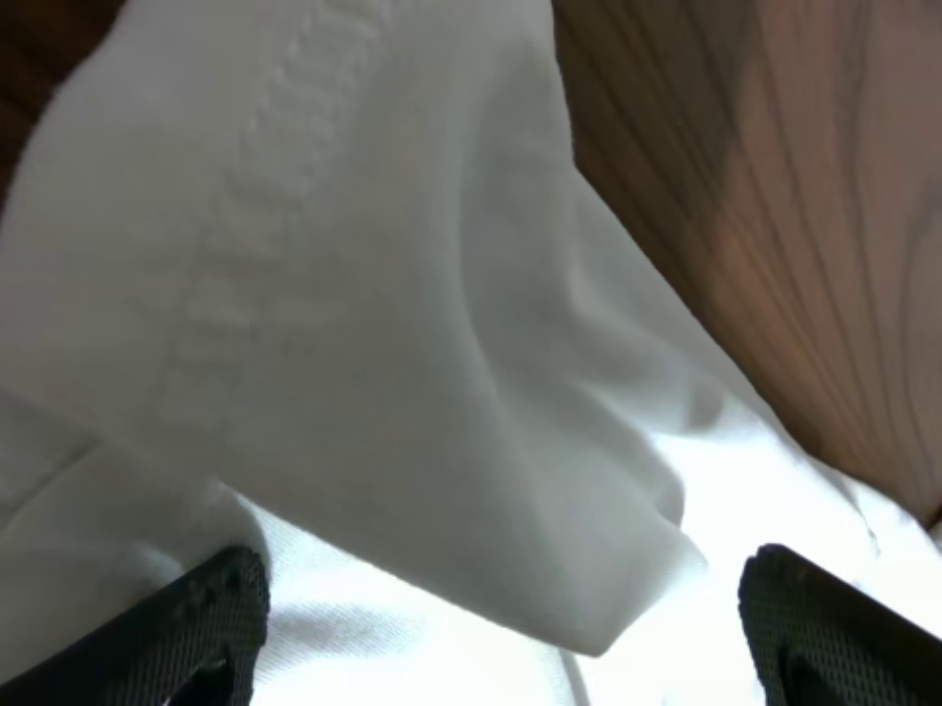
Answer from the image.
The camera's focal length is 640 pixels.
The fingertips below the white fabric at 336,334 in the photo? yes
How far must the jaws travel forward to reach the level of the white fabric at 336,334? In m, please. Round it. 0.01 m
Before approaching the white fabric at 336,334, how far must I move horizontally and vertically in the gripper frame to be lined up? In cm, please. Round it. 2 cm to the left, 4 cm up
